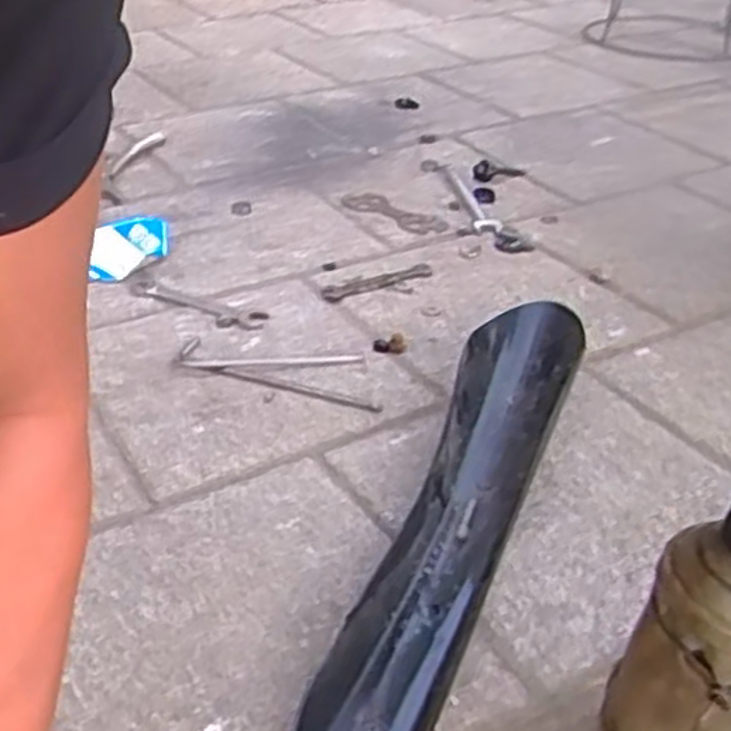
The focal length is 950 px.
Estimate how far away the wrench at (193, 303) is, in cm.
88.6
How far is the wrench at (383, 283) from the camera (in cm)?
91.5
